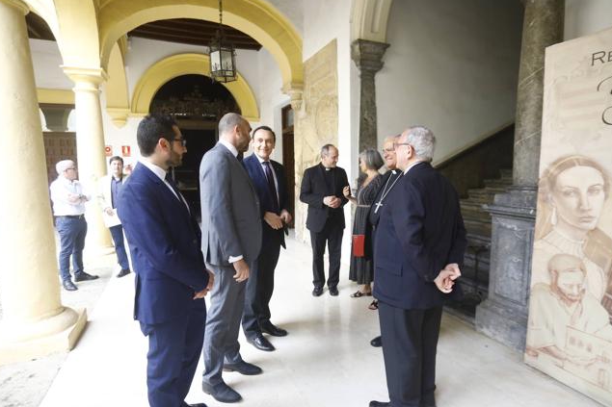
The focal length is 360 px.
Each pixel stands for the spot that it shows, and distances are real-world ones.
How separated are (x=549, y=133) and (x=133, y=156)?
901 centimetres

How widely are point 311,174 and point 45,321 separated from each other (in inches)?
104

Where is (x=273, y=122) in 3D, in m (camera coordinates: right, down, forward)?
(-0.84, -2.08, 9.17)

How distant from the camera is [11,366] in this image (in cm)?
260

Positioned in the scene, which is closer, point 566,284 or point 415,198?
point 415,198

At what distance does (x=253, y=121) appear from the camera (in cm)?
989

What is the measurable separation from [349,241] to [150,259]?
12.7ft

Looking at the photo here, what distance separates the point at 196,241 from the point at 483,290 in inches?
128

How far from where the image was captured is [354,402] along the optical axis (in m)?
2.13

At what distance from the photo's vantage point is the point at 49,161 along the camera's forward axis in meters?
8.90

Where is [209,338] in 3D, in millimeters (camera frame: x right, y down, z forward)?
(-577, 808, 2134)

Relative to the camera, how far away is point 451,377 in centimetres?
237

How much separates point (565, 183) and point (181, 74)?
943cm

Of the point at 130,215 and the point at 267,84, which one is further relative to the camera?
the point at 267,84

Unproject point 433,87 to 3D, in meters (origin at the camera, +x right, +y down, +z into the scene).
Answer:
(1.82, -1.67, 5.11)

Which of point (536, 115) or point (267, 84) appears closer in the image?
point (536, 115)

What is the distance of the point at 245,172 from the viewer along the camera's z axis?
216 cm

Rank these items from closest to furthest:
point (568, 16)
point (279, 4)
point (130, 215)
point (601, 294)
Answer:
point (130, 215), point (601, 294), point (568, 16), point (279, 4)

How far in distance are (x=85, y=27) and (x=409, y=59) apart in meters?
4.64

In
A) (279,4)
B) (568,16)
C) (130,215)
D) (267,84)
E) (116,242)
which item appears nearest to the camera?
(130,215)

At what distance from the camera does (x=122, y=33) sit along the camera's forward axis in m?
6.08

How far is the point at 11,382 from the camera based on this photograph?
2.40m

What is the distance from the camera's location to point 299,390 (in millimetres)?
2258
